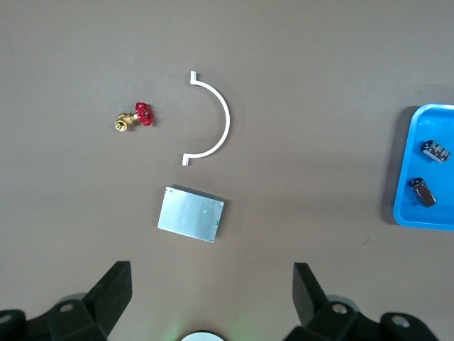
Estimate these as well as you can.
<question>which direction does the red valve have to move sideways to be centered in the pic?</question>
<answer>right</answer>
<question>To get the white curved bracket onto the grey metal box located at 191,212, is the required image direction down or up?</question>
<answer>down</answer>
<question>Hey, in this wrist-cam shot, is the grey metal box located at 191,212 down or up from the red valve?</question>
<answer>down</answer>
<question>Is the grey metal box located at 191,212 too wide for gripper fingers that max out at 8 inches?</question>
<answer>No.</answer>
